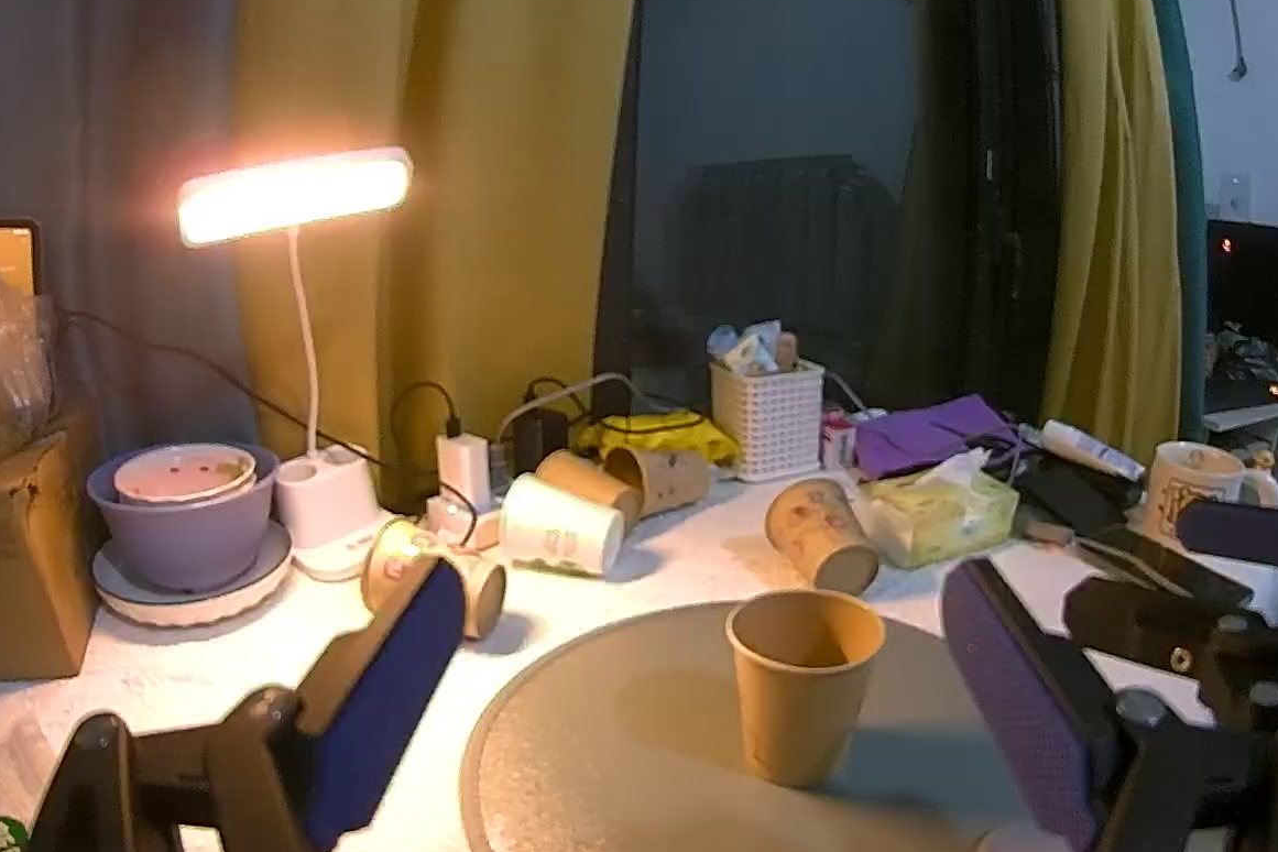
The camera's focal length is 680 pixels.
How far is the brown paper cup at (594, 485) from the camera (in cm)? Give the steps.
True span ≈ 9.6 cm
Opposite edges: (546, 458), (641, 513)
Apparent span = √((641 − 546)² + (513 − 458)²) = 110 px
Depth = focal length × true span / apparent span = 680 × 9.6 / 110 = 59.3 cm
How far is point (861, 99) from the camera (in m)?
1.153
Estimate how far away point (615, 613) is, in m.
0.458
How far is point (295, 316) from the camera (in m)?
0.462
